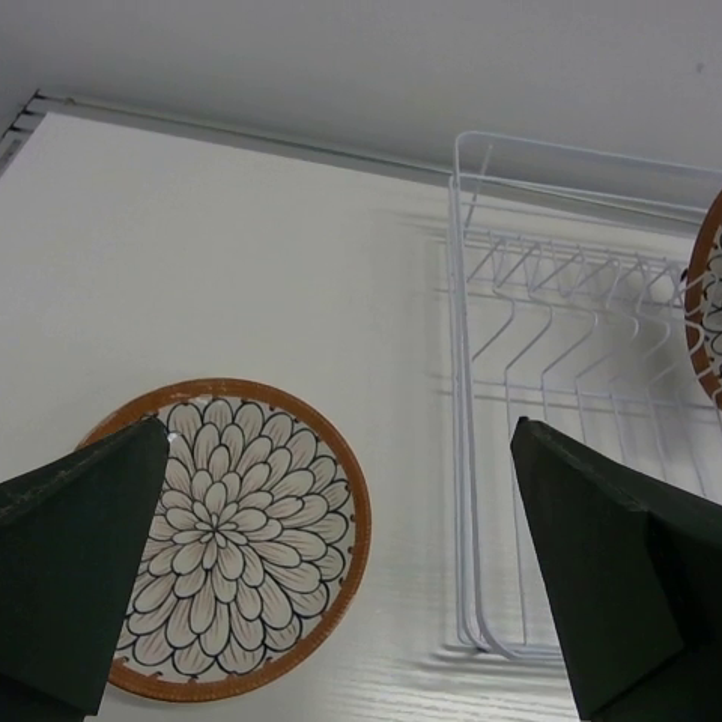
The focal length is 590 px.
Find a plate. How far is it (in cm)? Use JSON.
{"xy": [257, 548], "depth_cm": 39.2}
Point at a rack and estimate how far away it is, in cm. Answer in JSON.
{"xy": [569, 327], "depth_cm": 54.7}
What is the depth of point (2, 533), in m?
0.082
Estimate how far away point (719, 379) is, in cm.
47.2
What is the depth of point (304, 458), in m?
0.424
